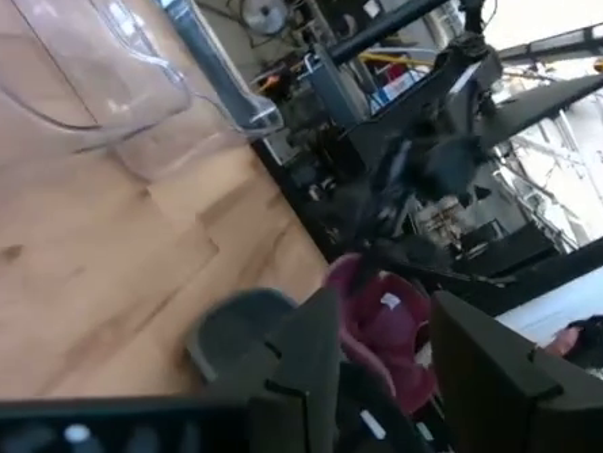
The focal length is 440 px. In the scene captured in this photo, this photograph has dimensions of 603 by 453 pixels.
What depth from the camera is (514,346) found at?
0.232 feet

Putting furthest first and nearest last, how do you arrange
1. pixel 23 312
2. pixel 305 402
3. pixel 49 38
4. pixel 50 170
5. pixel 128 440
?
pixel 49 38
pixel 50 170
pixel 23 312
pixel 305 402
pixel 128 440

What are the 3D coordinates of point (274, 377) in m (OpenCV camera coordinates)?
(-0.004, 0.022, 0.064)

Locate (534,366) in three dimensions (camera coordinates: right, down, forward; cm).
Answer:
(3.6, 2.2, 6.4)

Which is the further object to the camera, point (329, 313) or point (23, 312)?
point (23, 312)

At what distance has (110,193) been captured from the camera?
11.65 inches

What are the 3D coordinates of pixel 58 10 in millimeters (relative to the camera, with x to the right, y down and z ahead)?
(-179, -161, 347)

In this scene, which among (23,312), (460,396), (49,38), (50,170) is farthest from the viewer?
(49,38)

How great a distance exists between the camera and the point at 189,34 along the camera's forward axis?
1.667 feet

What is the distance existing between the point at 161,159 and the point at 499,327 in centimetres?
32.7

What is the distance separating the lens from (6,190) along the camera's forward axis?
238 millimetres

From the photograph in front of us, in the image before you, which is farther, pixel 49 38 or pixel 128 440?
pixel 49 38

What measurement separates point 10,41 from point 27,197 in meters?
0.115

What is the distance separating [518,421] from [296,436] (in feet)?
0.106

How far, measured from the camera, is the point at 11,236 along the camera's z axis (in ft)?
0.751

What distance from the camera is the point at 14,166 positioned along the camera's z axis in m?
0.249

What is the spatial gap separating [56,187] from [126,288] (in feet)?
0.225

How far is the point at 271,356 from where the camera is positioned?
0.071 metres

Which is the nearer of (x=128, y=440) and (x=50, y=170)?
(x=128, y=440)

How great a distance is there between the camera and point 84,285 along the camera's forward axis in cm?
24.4

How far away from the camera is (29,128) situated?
0.270 metres

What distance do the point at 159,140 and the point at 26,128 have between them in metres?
0.113
